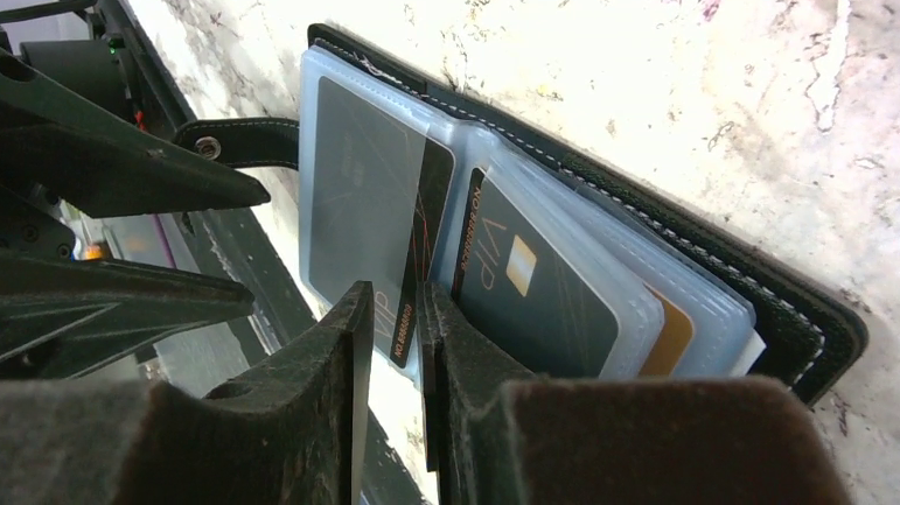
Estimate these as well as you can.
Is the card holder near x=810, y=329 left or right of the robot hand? Right.
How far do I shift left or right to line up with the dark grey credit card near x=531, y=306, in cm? Right by 3.1 cm.
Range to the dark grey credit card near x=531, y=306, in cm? About 11.0 cm.
